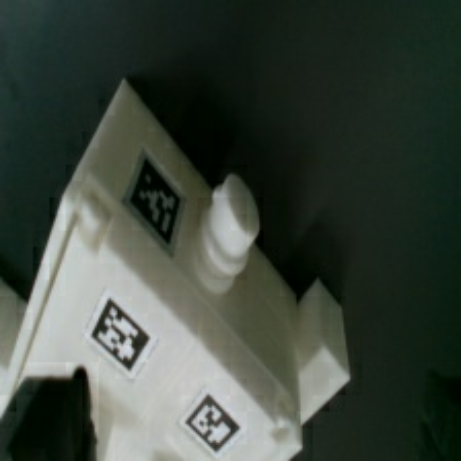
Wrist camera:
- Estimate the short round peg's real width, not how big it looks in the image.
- 2.4 cm
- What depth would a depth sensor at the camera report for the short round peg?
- 14.0 cm
